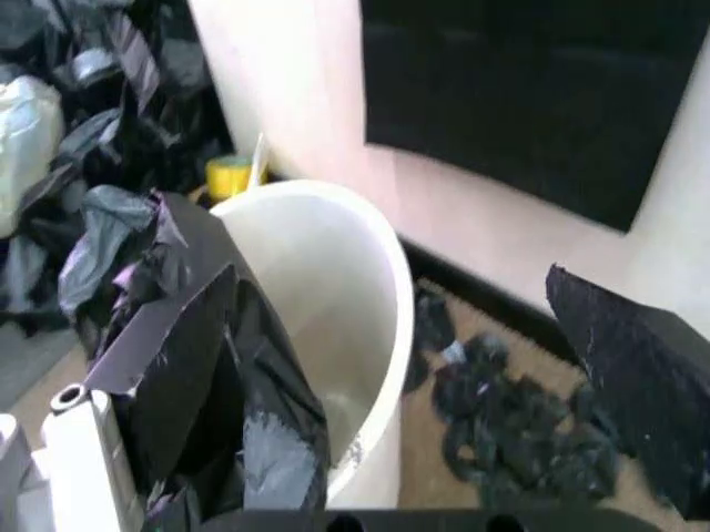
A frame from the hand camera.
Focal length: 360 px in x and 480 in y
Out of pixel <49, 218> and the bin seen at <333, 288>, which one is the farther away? Pixel <49, 218>.
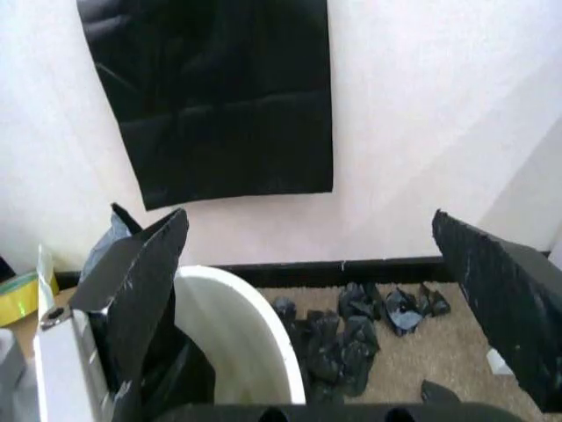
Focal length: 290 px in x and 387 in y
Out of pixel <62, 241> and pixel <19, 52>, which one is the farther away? Pixel <62, 241>.
